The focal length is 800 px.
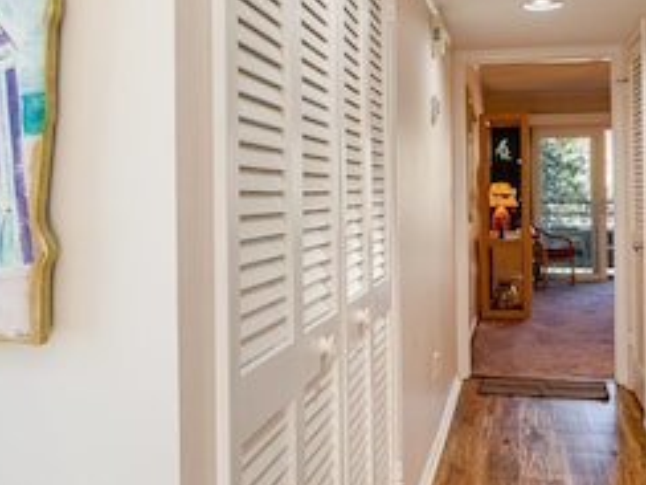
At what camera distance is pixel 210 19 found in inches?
45.1

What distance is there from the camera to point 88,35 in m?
1.07

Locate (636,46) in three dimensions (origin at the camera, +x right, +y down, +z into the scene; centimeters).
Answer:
(187, -118, 477)

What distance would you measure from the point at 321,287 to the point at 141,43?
833 mm

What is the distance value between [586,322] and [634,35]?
3.83 meters

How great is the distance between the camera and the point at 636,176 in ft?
16.2

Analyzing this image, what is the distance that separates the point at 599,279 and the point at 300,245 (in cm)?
1040

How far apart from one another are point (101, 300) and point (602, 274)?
36.5ft

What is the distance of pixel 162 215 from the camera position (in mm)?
1050

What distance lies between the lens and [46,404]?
43.9 inches

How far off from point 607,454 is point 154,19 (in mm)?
3629

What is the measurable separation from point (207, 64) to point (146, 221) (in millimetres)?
252

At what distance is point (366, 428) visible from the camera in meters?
2.24

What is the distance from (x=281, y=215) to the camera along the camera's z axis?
1464 mm

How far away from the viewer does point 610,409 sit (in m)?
4.82

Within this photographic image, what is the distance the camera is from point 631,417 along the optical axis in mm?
4644

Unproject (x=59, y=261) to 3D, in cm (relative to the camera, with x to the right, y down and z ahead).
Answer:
(-36, 2, 109)

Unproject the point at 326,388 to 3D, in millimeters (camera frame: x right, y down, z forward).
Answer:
(8, 323, 1813)
